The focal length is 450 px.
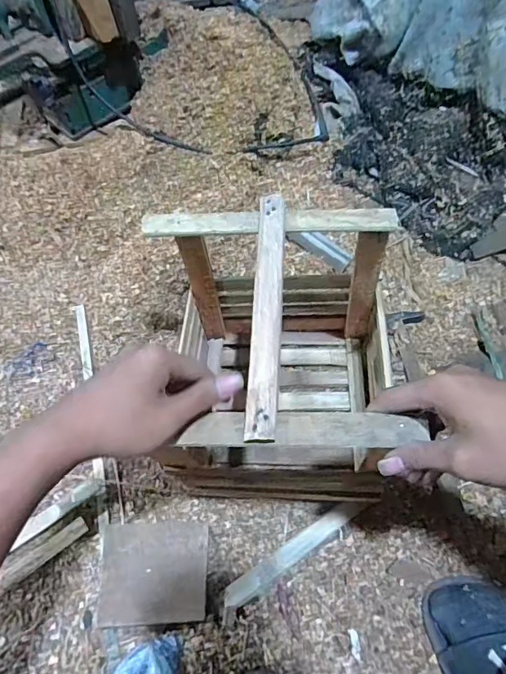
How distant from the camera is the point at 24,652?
0.50m

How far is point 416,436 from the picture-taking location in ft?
1.13

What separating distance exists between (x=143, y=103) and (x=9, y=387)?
1.649 ft

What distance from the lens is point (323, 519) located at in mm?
568

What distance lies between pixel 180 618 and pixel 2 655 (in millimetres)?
204

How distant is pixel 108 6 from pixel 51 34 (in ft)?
0.35

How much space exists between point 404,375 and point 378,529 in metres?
0.20

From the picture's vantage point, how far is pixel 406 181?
734 mm

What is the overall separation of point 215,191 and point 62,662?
645 millimetres

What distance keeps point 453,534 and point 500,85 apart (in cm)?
61.7

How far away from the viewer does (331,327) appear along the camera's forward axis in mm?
668

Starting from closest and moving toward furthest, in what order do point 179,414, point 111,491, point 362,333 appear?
point 179,414 < point 111,491 < point 362,333

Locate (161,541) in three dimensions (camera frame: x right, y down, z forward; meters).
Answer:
(-0.107, 0.239, 0.532)

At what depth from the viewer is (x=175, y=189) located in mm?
734

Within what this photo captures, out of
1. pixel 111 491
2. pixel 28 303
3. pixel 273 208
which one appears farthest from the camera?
pixel 28 303

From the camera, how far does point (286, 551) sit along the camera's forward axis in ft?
1.81

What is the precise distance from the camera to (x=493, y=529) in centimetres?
56.1

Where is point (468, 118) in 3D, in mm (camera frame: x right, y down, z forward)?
(342, -347, 723)

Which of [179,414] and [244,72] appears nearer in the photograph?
[179,414]

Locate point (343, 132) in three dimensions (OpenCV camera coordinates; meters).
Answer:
(0.153, -0.345, 0.766)

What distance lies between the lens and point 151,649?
47.0 cm

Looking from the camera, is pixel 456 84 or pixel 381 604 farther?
pixel 456 84

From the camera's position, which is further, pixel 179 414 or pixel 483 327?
pixel 483 327
